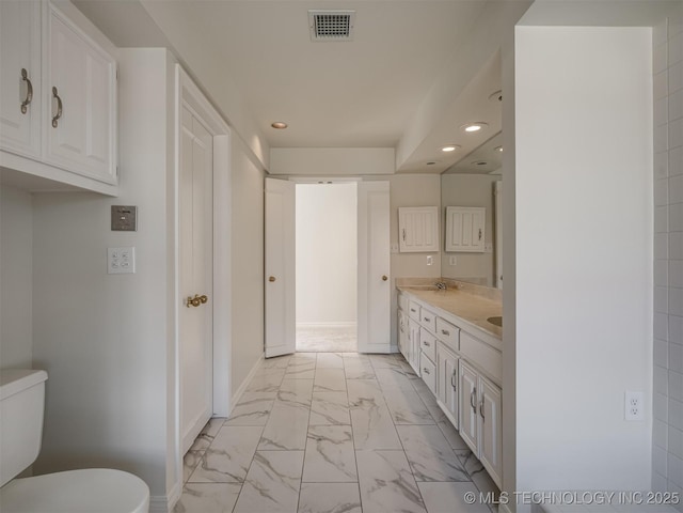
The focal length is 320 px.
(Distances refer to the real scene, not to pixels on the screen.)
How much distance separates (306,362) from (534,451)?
2.58 m

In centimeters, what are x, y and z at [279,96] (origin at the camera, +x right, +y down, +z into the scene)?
(-51, -129, 263)

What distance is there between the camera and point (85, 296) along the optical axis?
1478 millimetres

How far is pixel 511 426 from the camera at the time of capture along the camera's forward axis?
1390mm

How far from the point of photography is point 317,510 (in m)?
1.54

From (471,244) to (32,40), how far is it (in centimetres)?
313

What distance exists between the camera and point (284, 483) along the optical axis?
5.63ft

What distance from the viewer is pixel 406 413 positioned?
8.12 ft

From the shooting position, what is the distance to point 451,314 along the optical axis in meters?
2.09

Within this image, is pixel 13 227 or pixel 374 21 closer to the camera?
pixel 13 227

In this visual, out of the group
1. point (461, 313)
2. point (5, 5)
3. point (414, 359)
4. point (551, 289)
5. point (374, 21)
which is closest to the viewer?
point (5, 5)

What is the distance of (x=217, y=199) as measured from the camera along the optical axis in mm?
2381

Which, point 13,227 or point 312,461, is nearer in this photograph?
point 13,227

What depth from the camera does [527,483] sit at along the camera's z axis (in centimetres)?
136

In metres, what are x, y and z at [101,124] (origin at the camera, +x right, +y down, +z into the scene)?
(-0.99, -0.55, 1.35)

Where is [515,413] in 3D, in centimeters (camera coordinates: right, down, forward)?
(73, 65, 136)

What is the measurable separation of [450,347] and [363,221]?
80.0 inches

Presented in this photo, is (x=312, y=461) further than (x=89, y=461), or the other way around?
(x=312, y=461)

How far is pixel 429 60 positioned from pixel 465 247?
1.78 meters

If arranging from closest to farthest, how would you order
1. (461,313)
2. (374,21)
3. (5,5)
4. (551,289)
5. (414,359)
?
(5,5) < (551,289) < (374,21) < (461,313) < (414,359)

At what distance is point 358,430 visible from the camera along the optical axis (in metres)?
2.23

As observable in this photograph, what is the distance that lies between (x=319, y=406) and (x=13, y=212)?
2193 mm

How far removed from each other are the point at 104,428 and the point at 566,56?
260cm
